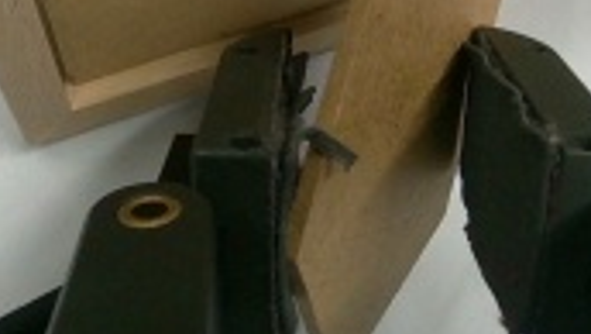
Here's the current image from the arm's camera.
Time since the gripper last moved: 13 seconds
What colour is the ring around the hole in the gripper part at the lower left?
Brass or gold
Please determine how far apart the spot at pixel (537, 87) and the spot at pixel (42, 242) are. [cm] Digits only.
8.8
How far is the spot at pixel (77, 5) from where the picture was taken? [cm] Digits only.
10.8
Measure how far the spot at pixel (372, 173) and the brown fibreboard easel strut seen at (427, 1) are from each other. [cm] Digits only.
2.1
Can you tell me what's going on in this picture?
Two dark, worn gripper fingers are on either side of a slanted brown board, with part of a light wooden frame behind it on a pale surface.
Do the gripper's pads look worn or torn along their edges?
Yes, they look ragged.
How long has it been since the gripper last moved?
It has been 13 seconds since the gripper last moved.
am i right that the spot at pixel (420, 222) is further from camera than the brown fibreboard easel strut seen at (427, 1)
Yes
